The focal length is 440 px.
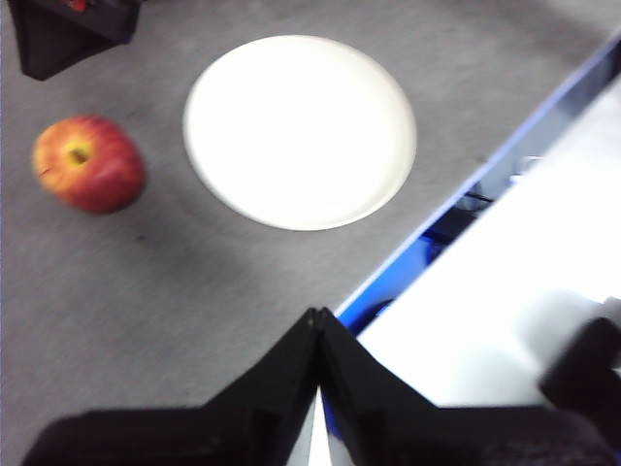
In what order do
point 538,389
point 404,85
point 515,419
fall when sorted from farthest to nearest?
1. point 404,85
2. point 538,389
3. point 515,419

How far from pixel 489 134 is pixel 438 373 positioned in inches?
9.24

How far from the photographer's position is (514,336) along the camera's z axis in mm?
370

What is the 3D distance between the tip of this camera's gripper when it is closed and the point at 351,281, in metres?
0.245

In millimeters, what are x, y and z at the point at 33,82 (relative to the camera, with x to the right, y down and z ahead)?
(-266, -142, 413)

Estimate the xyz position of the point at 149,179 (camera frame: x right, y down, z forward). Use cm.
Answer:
(-14.7, -4.8, 38.8)

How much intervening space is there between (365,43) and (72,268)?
351 millimetres

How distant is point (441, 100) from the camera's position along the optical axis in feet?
1.454

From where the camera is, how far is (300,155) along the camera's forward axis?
401mm

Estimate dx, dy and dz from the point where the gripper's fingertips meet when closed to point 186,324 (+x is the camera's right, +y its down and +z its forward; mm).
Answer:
(-103, 41, 220)

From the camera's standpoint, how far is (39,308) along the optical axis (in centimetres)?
33.9

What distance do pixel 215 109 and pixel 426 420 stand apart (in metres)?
0.389

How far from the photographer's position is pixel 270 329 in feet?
1.135

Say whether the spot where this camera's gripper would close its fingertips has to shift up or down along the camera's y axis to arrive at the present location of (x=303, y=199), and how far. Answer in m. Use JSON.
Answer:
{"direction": "up", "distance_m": 0.060}

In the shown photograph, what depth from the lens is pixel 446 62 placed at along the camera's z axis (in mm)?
461

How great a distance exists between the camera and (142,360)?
1.085 feet

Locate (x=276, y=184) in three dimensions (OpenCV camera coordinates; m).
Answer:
(-0.037, -0.043, 0.387)

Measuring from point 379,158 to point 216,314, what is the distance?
199 millimetres

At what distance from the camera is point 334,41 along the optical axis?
460 millimetres

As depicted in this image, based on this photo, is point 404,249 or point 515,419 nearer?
point 515,419

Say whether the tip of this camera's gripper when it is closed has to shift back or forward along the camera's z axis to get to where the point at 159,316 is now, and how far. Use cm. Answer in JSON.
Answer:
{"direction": "forward", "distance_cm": 22.0}

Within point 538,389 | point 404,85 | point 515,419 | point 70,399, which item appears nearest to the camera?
point 515,419

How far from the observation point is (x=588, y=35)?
49.2 cm

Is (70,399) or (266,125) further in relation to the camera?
(266,125)

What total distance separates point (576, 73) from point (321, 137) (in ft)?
0.954

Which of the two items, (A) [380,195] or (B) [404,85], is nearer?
(A) [380,195]
